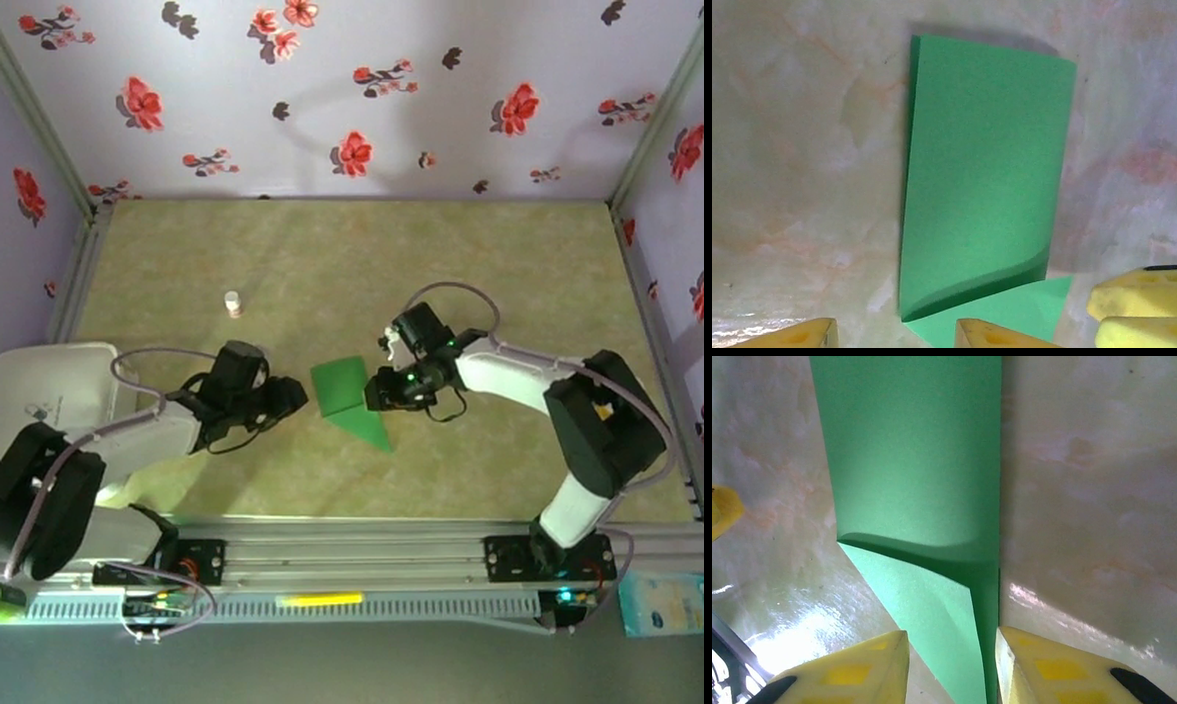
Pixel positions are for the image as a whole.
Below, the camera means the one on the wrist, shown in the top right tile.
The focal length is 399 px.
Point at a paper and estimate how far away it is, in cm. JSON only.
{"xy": [988, 170], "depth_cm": 16.9}
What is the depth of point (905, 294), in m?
0.149
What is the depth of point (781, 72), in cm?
10.5
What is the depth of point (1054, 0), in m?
0.182
